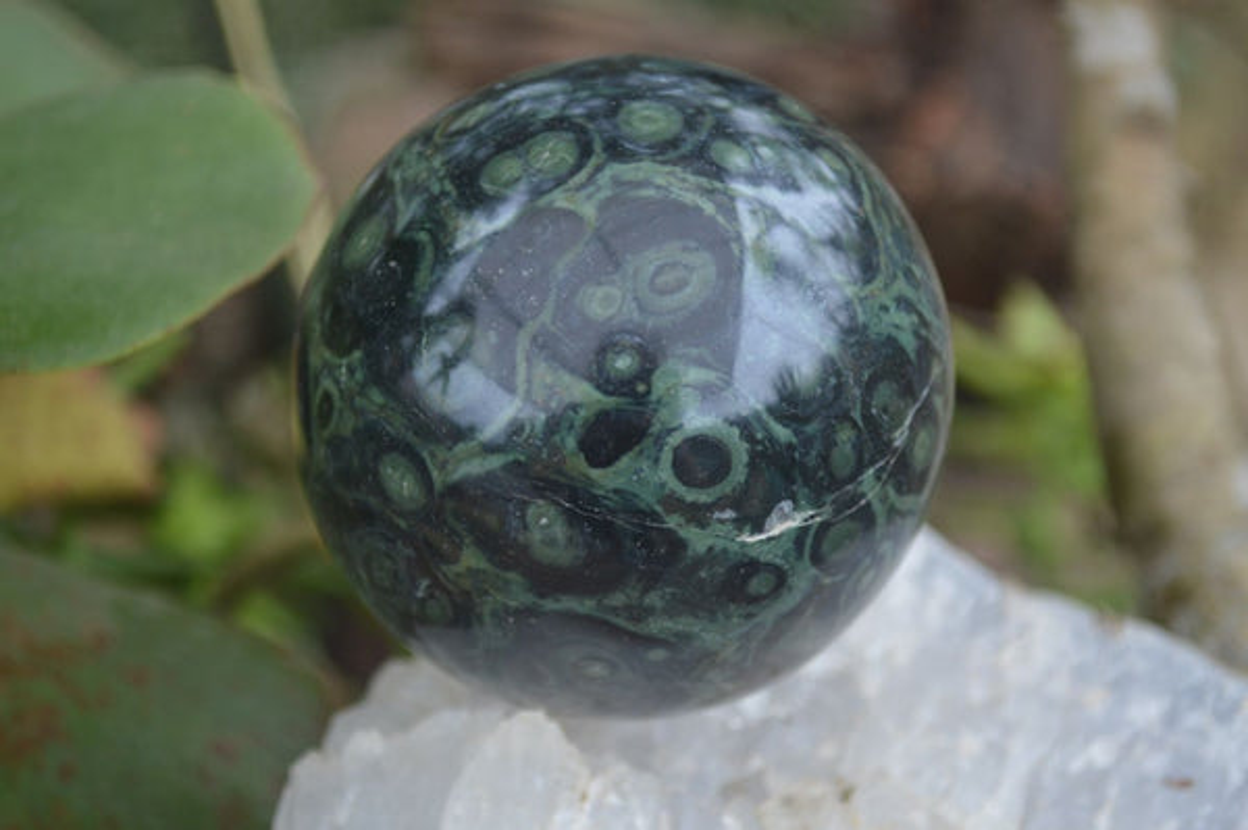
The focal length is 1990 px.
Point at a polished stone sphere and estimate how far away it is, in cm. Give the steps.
Location: (622, 387)
Endpoints: (404, 637), (841, 138)
Apparent size = sqrt((841 - 404)^2 + (637 - 138)^2) = 663 px
Physical size: about 6.0 cm
Distance from the camera = focal length * physical size / apparent size = 1990 * 6.0 / 663 = 18.0 cm
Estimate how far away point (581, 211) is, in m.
0.178
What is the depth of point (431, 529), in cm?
18.0
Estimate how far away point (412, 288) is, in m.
0.180
